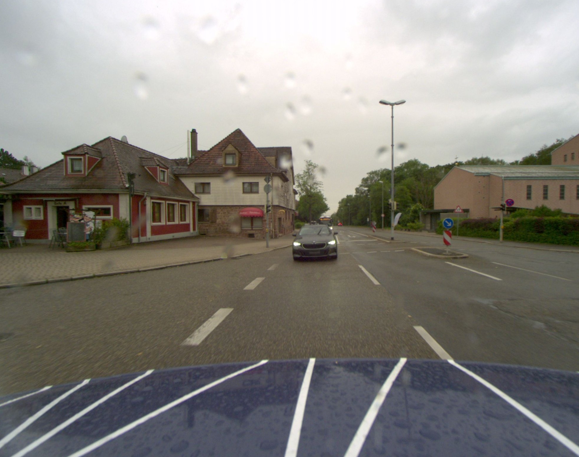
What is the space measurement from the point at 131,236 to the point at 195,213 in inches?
378

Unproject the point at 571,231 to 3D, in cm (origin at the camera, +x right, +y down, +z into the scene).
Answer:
(1744, 19, 1511)

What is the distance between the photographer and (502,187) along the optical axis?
3862 centimetres

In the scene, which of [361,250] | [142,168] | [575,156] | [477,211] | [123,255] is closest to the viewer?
[123,255]

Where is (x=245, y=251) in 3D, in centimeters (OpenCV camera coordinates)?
(-257, 136, 1647)

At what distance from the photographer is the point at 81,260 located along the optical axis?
12.4m

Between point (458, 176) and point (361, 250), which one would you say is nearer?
point (361, 250)

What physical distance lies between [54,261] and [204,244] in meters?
8.36

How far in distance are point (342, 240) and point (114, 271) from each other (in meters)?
18.6

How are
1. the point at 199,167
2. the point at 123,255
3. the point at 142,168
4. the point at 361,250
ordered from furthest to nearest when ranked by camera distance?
the point at 199,167
the point at 142,168
the point at 361,250
the point at 123,255

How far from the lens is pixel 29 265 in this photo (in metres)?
11.1

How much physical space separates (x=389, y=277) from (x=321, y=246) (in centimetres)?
331

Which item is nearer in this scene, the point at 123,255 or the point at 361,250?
the point at 123,255

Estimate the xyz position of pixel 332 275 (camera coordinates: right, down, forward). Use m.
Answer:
(1.45, 1.52, 8.71)

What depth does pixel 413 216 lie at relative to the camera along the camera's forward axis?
5530 centimetres

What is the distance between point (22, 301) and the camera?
23.0ft

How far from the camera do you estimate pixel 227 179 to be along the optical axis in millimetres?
25963

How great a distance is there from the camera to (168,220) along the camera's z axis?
22037mm

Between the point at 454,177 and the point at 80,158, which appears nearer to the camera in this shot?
the point at 80,158

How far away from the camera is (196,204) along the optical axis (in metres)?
26.3

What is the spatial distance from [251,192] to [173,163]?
30.3 ft

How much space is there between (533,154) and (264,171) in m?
79.1

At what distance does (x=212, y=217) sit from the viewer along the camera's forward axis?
86.8 ft
